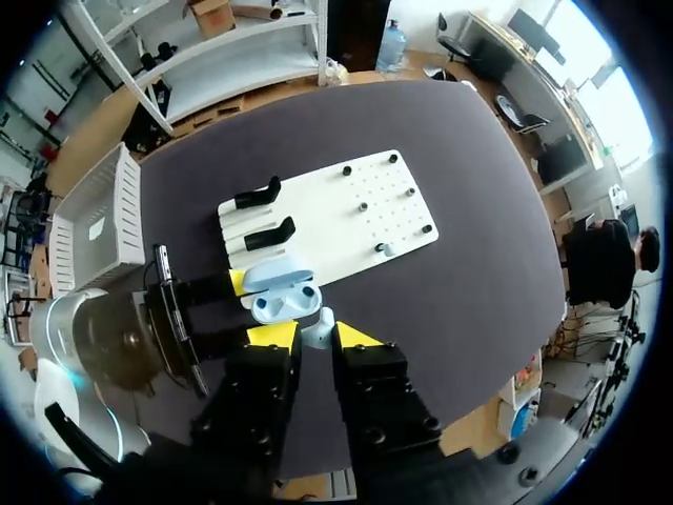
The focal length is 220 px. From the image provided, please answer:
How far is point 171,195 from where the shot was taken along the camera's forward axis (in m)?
0.314

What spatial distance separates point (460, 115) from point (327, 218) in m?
0.395

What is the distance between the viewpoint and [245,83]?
1.097 meters

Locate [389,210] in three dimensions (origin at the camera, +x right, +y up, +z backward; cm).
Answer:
(9.4, 4.9, -30.7)

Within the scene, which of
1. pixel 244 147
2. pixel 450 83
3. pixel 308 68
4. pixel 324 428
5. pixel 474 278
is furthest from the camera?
pixel 308 68

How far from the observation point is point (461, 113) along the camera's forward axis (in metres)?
0.365

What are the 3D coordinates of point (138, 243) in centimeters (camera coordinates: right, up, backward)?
(-31.4, 0.3, -28.0)

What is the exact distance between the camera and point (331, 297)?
0.950 ft

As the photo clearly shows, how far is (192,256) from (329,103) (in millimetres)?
353

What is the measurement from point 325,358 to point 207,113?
5.237 feet

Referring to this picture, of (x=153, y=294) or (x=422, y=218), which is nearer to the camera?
(x=153, y=294)

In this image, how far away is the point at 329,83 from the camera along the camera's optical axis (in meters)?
1.226

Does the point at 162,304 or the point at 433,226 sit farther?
the point at 433,226

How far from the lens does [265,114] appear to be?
0.346m

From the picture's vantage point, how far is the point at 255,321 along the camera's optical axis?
0.279m

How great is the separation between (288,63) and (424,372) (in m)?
1.731

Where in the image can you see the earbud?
[315, 340]

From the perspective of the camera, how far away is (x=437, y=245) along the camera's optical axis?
1.003 feet
